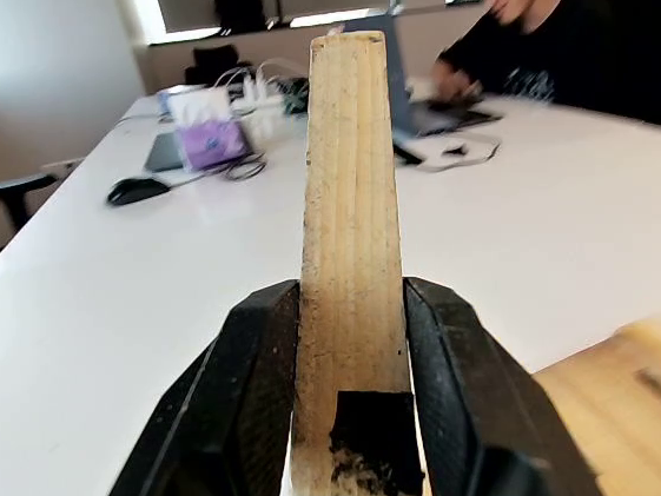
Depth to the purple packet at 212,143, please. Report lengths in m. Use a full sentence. As far as I can tell, the purple packet at 212,143 is 0.734 m from the camera.
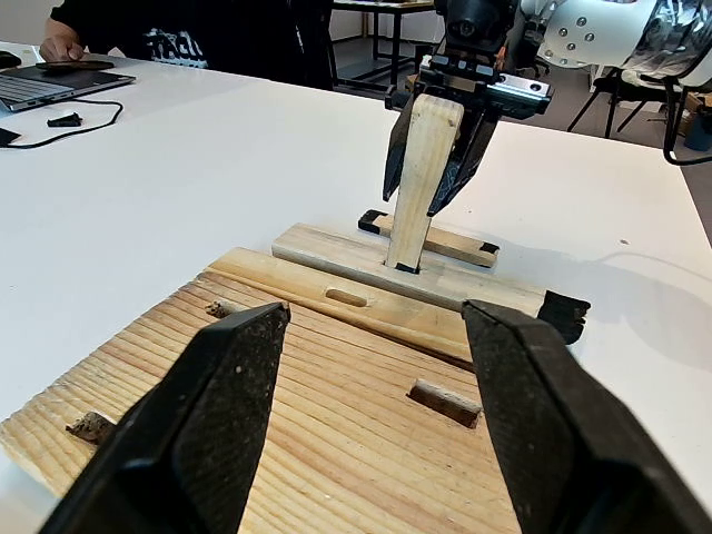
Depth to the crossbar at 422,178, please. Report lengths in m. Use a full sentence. As far as I can tell, the crossbar at 422,178 is 0.209 m from the camera.
